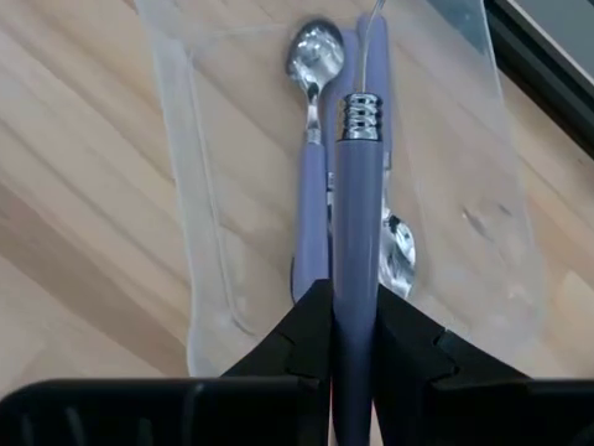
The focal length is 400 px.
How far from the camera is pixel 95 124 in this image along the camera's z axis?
23.1 cm

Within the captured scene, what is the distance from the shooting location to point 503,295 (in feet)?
0.79

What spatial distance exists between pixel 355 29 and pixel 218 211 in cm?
14.0

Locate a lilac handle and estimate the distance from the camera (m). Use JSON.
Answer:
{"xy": [355, 197], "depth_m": 0.087}

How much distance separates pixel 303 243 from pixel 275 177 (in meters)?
0.04

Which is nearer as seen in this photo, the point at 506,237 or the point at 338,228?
the point at 338,228

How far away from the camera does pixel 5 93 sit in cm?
22.9

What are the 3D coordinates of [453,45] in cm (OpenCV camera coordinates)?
(10.0, -11.3, 25.1)

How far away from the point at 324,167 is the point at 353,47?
0.08 m

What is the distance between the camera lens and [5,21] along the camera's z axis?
0.23 m

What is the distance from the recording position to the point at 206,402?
3.5 cm

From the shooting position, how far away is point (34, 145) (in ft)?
0.75

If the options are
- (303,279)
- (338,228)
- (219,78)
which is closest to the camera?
(338,228)

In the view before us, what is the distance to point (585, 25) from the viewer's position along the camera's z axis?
257 mm

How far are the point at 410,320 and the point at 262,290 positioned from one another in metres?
0.16

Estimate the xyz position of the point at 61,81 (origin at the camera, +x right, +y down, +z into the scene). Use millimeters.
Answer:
(-133, -80, 232)

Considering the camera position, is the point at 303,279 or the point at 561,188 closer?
the point at 303,279

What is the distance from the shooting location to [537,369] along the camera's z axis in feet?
0.78
